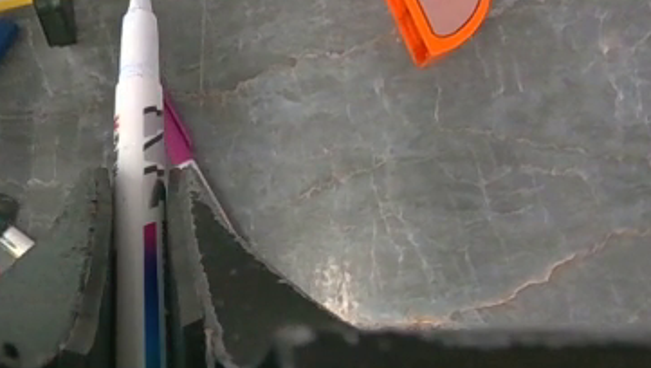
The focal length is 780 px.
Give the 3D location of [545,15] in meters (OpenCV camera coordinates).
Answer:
(0.098, -0.078, 0.379)

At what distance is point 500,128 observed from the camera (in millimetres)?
375

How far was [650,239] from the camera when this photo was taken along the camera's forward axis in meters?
0.377

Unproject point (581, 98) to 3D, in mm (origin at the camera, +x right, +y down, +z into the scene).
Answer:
(111, -40, 378)

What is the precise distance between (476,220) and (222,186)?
114 mm

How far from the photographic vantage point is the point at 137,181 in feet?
0.425

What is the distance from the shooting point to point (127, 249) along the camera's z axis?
0.100m

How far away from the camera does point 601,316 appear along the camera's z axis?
0.374 metres

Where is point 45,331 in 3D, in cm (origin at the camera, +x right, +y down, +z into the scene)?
(-2.7, 1.4, 7.2)

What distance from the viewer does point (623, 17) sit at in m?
0.381

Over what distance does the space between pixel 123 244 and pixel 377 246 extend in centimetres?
27.2

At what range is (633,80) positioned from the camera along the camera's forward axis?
380mm

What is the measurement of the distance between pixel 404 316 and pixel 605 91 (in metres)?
0.135

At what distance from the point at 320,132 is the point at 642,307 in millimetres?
154

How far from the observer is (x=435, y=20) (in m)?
0.342

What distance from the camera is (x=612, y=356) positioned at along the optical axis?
3.8cm

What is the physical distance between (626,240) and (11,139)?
0.282 m

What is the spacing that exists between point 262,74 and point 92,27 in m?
0.086
